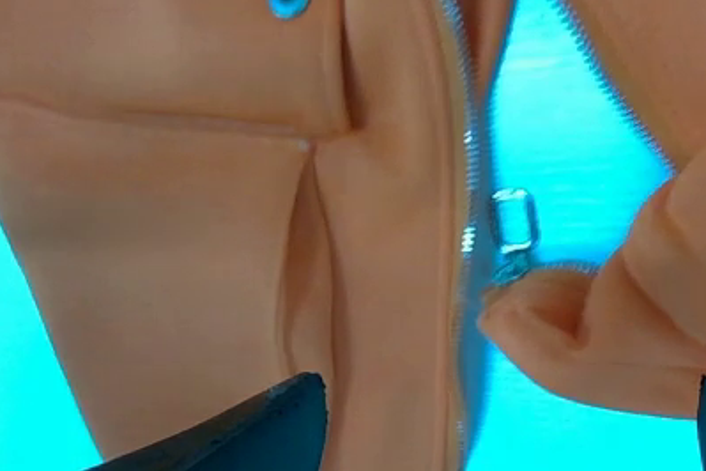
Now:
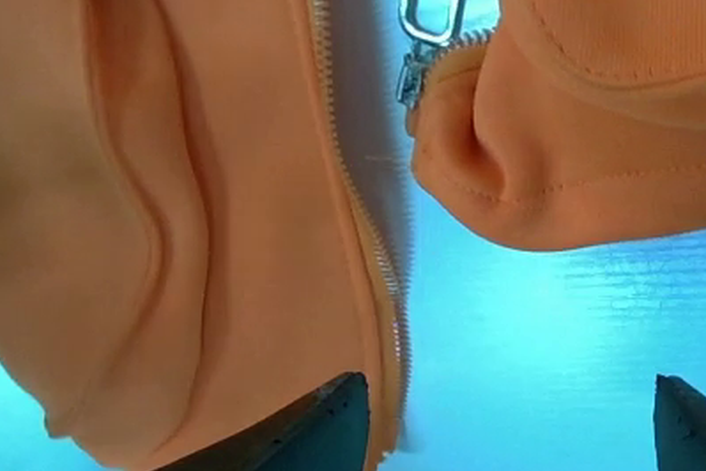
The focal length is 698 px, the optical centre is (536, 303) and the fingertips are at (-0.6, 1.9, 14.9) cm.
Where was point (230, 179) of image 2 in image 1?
[356, 368]
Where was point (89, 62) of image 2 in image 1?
[278, 282]
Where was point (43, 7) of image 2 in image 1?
[249, 237]
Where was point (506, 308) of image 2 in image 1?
out of view
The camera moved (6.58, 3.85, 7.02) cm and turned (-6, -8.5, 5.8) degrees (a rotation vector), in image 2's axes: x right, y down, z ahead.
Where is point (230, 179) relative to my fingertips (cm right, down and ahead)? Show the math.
Match in image 1: (356, 368)
Lens distortion: small
With the camera's turn undone = (356, 368) rotated by (6, 8.5, -5.8) degrees = (467, 306)
Disparity in x = 467 - 230 = 237 px
Pixels from centre = 467 - 536 = -69 px
Depth = (focal length × move right - pixels from centre × move ahead) / disparity = (698 × 6.58 - (-69) × 7.02) / 237 = (4592.84 - (-484.38)) / 237 = 5077.22 / 237 = 21.4 cm
Right of the camera = (x - centre x) × depth / focal length = (230 - 536) × 21.4 / 698 = -9.4 cm
Down from the camera = (y - centre y) × depth / focal length = (179 - 303) × 21.4 / 698 = -3.8 cm
Offset = (right, down, depth) - fingertips = (-9.4, -3.8, 21.4) - (-0.6, 1.9, 14.9) = (-8.8, -5.7, 6.5) cm
Between the fingers? no
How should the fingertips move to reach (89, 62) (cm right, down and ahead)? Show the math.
Match in image 1: (278, 282)
Lens distortion: small
With the camera's turn undone = (278, 282) rotated by (6, 8.5, -5.8) degrees = (385, 231)
Disparity in x = 385 - 89 = 296 px
Pixels from centre = 385 - 536 = -151 px
Depth = (focal length × move right - pixels from centre × move ahead) / disparity = (698 × 6.58 - (-151) × 7.02) / 296 = (4592.84 - (-1060.02)) / 296 = 5652.86 / 296 = 19.1 cm
Right of the camera ≈ -12.4 cm
Down from the camera ≈ -6.7 cm
Offset = (right, down, depth) - fingertips = (-12.4, -6.7, 19.1) - (-0.6, 1.9, 14.9) = (-11.8, -8.6, 4.2) cm
Between the fingers? no
